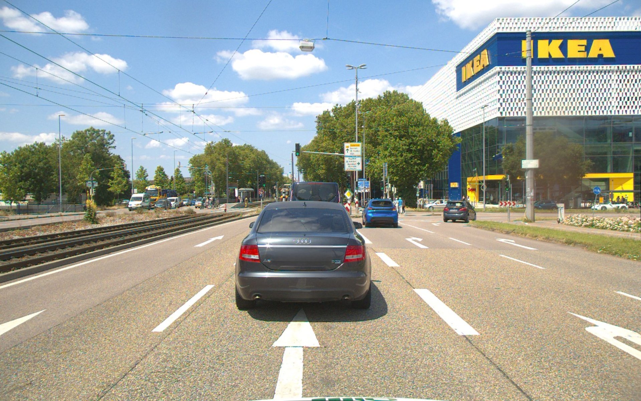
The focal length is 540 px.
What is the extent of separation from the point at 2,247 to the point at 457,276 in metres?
14.4

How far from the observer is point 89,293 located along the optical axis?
337 inches

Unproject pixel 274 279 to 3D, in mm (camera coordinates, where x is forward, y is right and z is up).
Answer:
(6501, -615, -947)

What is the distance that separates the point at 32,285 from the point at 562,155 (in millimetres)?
79369

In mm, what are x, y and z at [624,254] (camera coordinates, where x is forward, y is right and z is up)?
(14974, 8299, -1504)

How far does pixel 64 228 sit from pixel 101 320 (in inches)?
963

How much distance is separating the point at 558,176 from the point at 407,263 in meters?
73.8

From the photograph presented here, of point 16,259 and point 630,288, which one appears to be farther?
point 16,259

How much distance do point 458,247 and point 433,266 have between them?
5.19m

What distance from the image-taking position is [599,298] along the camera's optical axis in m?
8.34

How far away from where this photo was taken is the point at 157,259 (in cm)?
1318

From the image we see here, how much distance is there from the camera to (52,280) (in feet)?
32.3

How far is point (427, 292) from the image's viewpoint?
28.2 feet

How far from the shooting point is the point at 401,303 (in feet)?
25.6

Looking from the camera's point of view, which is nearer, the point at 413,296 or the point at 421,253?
the point at 413,296

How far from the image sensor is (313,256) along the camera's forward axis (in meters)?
6.69

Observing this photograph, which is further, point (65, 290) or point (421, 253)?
point (421, 253)

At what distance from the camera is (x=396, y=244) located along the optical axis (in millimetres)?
17681

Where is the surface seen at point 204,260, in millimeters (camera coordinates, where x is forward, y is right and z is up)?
(12996, -2936, -1446)

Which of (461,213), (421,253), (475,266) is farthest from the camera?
(461,213)

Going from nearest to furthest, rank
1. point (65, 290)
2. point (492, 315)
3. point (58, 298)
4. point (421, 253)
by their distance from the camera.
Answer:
point (492, 315) → point (58, 298) → point (65, 290) → point (421, 253)

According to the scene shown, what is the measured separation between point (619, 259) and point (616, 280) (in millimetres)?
4067

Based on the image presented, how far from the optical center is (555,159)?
3097 inches
